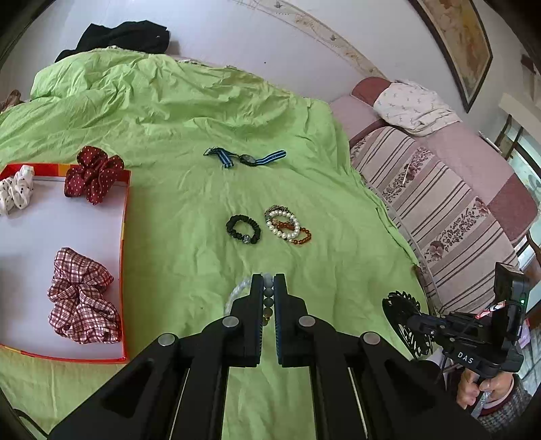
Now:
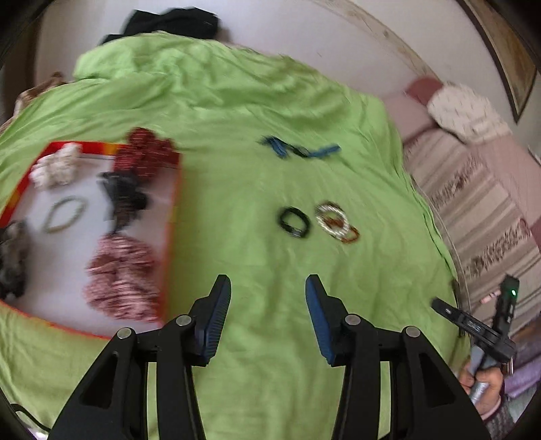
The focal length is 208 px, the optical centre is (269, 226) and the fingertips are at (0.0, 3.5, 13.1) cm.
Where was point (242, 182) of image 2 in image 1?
[191, 195]
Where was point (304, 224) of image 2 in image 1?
[254, 230]
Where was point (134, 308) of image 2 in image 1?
[95, 331]
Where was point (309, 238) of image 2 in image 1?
[260, 243]
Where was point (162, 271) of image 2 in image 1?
[118, 291]
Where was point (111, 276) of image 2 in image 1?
[71, 300]
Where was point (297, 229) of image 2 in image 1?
[247, 236]
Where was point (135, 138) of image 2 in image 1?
[83, 158]
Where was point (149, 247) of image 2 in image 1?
[104, 267]
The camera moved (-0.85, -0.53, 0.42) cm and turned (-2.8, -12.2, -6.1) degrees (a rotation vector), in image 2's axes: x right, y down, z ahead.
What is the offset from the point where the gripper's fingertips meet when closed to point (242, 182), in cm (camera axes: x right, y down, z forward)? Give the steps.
Same point in image 1: (191, 195)
Lens distortion: small
Corrected for the turn = (191, 195) rotated by (2.8, 12.2, 6.1) degrees = (242, 181)
Shift in y = 181 - 182 = -1 px, too small to triangulate
Depth ≈ 32.7 cm
Right of the camera = (x - centre x) * depth / focal length = (242 - 269) * 32.7 / 208 = -4.2 cm
Down from the camera = (y - centre y) * depth / focal length = (182 - 226) * 32.7 / 208 = -6.9 cm
From the fingertips = (right, down, depth) - fingertips = (-4.2, -6.9, 32.7) - (0.0, 3.5, 13.1) = (-4.2, -10.4, 19.6) cm
Between the fingers? no
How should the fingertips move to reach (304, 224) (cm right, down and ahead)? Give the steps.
Same point in image 1: (254, 230)
Lens distortion: small
Corrected for the turn = (254, 230) rotated by (2.8, 12.2, 6.1) degrees = (299, 221)
Shift in x = 299 - 304 = -5 px, too small to triangulate
Depth ≈ 32.7 cm
Right of the camera = (x - centre x) * depth / focal length = (304 - 269) * 32.7 / 208 = 5.5 cm
Down from the camera = (y - centre y) * depth / focal length = (224 - 226) * 32.7 / 208 = -0.3 cm
From the fingertips = (right, down, depth) - fingertips = (5.5, -0.3, 32.7) - (0.0, 3.5, 13.1) = (5.5, -3.8, 19.6) cm
Between the fingers? no
